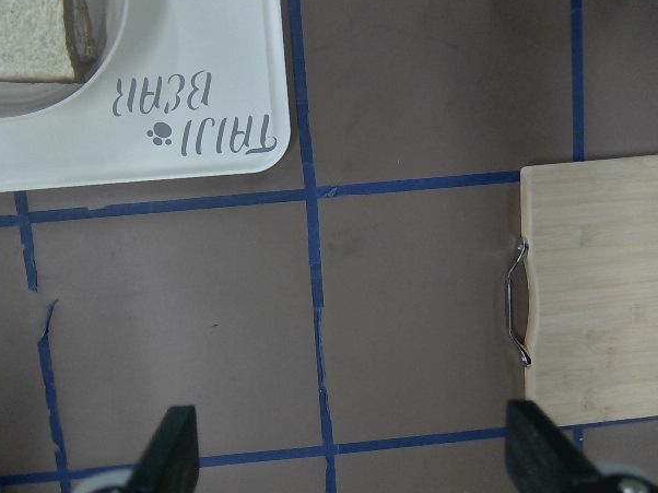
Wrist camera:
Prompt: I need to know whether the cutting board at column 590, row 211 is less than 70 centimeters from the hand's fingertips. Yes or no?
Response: Yes

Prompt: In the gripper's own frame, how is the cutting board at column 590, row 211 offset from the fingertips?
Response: Right 22.9 centimeters; up 4.3 centimeters; forward 28.5 centimeters

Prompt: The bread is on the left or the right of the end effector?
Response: Left

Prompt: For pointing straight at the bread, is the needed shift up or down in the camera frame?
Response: Up

